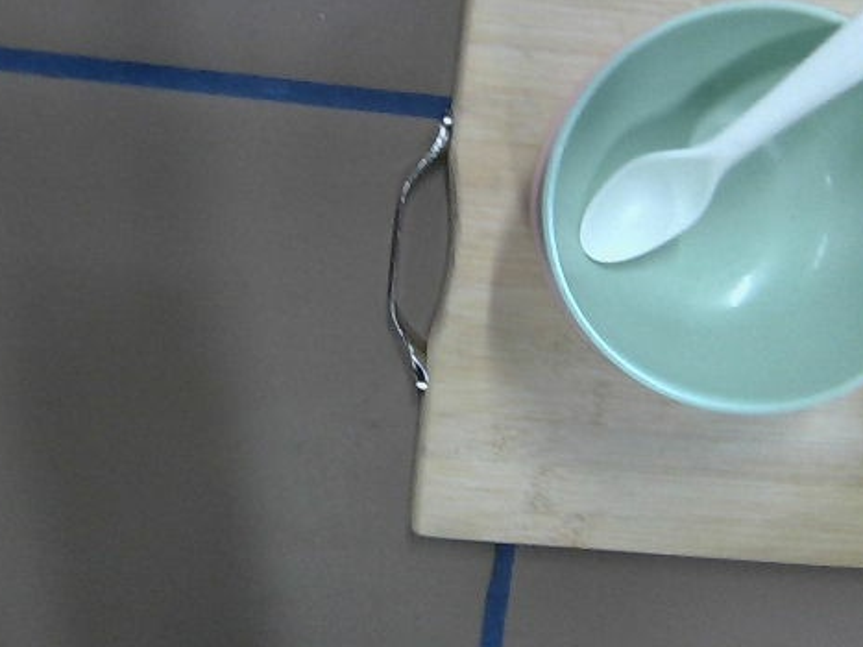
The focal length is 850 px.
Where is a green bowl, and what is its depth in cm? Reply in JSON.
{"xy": [806, 280], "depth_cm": 31.4}
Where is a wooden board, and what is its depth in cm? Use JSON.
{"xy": [544, 446], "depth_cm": 35.2}
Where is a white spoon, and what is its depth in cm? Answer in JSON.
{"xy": [662, 191], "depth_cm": 31.0}
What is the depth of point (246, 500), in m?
0.362
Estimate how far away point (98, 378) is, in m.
0.356
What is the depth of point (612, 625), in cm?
37.0
